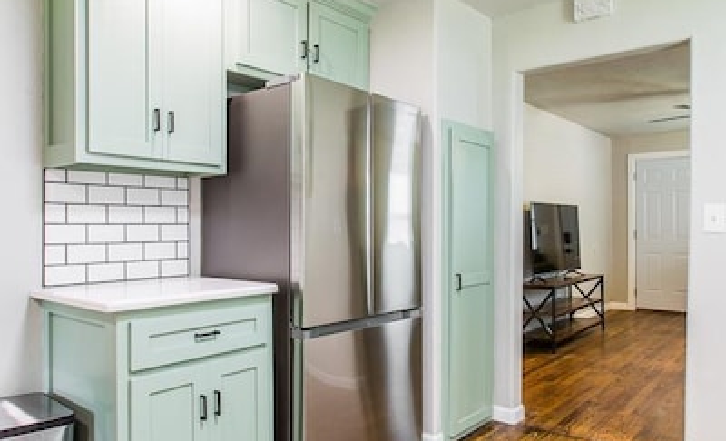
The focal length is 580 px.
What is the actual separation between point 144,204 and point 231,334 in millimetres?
765

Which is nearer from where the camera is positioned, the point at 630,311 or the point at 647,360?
the point at 647,360

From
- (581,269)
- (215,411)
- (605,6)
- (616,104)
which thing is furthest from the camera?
(581,269)

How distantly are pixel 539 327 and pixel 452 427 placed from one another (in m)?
2.90

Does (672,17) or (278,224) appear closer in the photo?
(278,224)

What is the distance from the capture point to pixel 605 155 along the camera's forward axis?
7583mm

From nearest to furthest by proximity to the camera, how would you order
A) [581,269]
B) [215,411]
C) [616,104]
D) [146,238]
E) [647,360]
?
[215,411]
[146,238]
[647,360]
[616,104]
[581,269]

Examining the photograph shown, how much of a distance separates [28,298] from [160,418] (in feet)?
2.31

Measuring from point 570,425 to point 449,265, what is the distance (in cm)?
120

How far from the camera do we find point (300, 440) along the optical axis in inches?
87.3

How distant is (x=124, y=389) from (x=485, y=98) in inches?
94.6

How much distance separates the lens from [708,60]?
2.59 meters

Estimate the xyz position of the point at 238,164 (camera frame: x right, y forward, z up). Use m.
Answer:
(-0.52, 2.46, 0.23)

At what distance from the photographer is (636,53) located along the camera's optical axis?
9.42ft

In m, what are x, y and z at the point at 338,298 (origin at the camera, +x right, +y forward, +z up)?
(-0.10, 2.35, -0.32)

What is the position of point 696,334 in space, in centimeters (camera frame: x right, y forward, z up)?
(155, 257, -53)

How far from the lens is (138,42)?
2134 millimetres

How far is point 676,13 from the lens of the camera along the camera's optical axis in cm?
269

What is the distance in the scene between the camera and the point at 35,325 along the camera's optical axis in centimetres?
212

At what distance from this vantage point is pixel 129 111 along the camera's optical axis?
210cm

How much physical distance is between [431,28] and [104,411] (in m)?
2.22

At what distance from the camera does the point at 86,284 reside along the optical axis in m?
2.26

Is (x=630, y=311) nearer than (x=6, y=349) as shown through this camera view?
No
